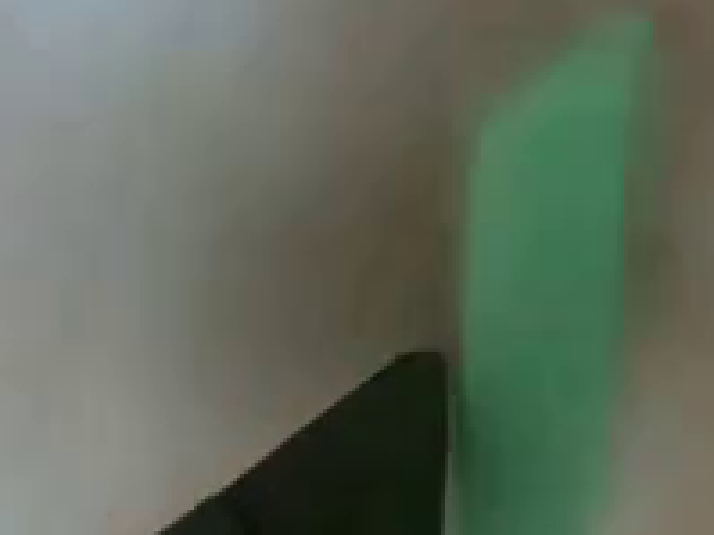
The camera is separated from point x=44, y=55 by 10 centimetres.
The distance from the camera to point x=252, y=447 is 12 centimetres.
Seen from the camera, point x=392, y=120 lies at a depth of 11 centimetres.
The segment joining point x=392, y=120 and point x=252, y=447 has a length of 3 centimetres.
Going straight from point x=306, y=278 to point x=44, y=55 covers 3 centimetres.
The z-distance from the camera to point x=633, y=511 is 12 centimetres.
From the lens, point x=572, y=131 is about 11 centimetres away.
